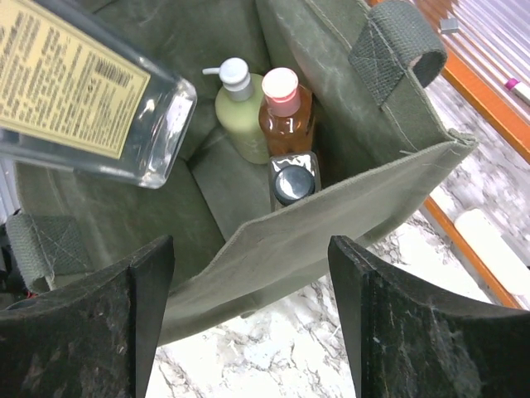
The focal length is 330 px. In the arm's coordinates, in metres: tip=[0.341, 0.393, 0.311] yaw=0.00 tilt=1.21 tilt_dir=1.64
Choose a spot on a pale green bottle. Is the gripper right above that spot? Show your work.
Pale green bottle: pixel (240, 97)
Going straight down, the gripper lands at: (253, 242)
Gap right in the picture ≈ -0.043 m
Gap up in the picture ≈ 0.185 m
Picture right, in the arm's axes = (cos(yaw), sin(yaw)) = (cos(0.00), sin(0.00)) = (1.000, 0.000)
Picture up, in the arm's axes = (-sin(yaw), cos(yaw)) = (0.000, 1.000)
Move = gap right × picture right + gap up × picture up = -0.043 × (1.000, 0.000) + 0.185 × (0.000, 1.000) = (-0.043, 0.185) m
Goal = tip + move = (0.341, 0.393) + (-0.043, 0.185) = (0.298, 0.578) m
Length of the move = √((-0.043)² + 0.185²) = 0.190 m
Lined up (within 0.02 m)? 0.190 ≥ 0.02, so no
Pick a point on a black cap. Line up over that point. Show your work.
Black cap: pixel (293, 186)
Going straight down, the gripper lands at: (253, 242)
Gap right in the picture ≈ 0.012 m
Gap up in the picture ≈ 0.068 m
Picture right, in the arm's axes = (cos(yaw), sin(yaw)) = (cos(0.00), sin(0.00)) = (1.000, 0.000)
Picture up, in the arm's axes = (-sin(yaw), cos(yaw)) = (0.000, 1.000)
Move = gap right × picture right + gap up × picture up = 0.012 × (1.000, 0.000) + 0.068 × (0.000, 1.000) = (0.012, 0.068) m
Goal = tip + move = (0.341, 0.393) + (0.012, 0.068) = (0.353, 0.461) m
Length of the move = √(0.012² + 0.068²) = 0.069 m
Lined up to begin with (within 0.02 m)? 0.069 ≥ 0.02, so no
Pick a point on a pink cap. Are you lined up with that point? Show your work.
Pink cap: pixel (280, 82)
Going straight down, the gripper lands at: (253, 242)
Gap right in the picture ≈ 0.006 m
Gap up in the picture ≈ 0.151 m
Picture right, in the arm's axes = (cos(yaw), sin(yaw)) = (cos(0.00), sin(0.00)) = (1.000, 0.000)
Picture up, in the arm's axes = (-sin(yaw), cos(yaw)) = (0.000, 1.000)
Move = gap right × picture right + gap up × picture up = 0.006 × (1.000, 0.000) + 0.151 × (0.000, 1.000) = (0.006, 0.151) m
Goal = tip + move = (0.341, 0.393) + (0.006, 0.151) = (0.347, 0.544) m
Length of the move = √(0.006² + 0.151²) = 0.151 m
Lined up (within 0.02 m)? 0.151 ≥ 0.02, so no
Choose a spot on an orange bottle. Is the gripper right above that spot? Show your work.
Orange bottle: pixel (286, 112)
Going straight down, the gripper lands at: (253, 242)
Gap right in the picture ≈ 0.008 m
Gap up in the picture ≈ 0.136 m
Picture right, in the arm's axes = (cos(yaw), sin(yaw)) = (cos(0.00), sin(0.00)) = (1.000, 0.000)
Picture up, in the arm's axes = (-sin(yaw), cos(yaw)) = (0.000, 1.000)
Move = gap right × picture right + gap up × picture up = 0.008 × (1.000, 0.000) + 0.136 × (0.000, 1.000) = (0.008, 0.136) m
Goal = tip + move = (0.341, 0.393) + (0.008, 0.136) = (0.349, 0.529) m
Length of the move = √(0.008² + 0.136²) = 0.136 m
Lined up (within 0.02 m)? 0.136 ≥ 0.02, so no
